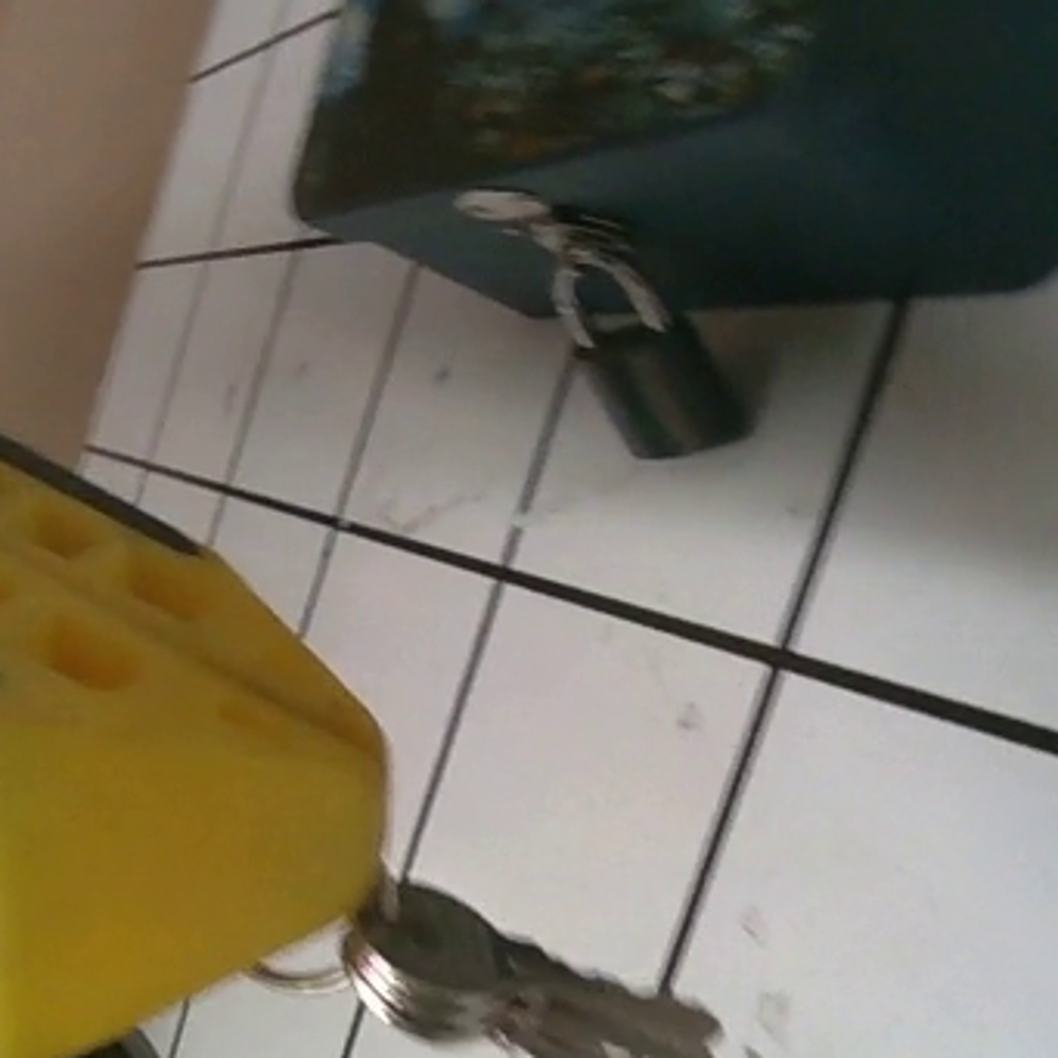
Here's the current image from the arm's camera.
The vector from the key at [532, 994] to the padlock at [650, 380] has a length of 18 cm.
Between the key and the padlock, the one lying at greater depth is the padlock.
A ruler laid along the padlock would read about 5 cm.
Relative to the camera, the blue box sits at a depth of 17 cm.
